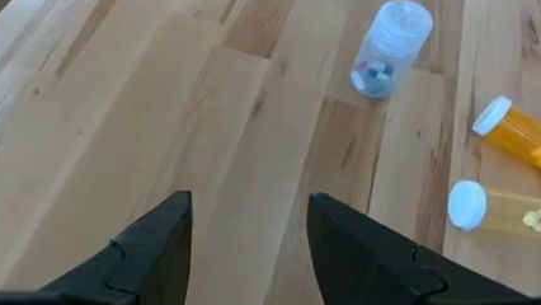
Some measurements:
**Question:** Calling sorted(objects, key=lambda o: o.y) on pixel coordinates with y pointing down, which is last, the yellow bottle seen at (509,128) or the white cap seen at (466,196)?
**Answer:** the white cap

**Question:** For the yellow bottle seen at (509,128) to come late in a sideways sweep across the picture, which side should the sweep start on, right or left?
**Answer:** left

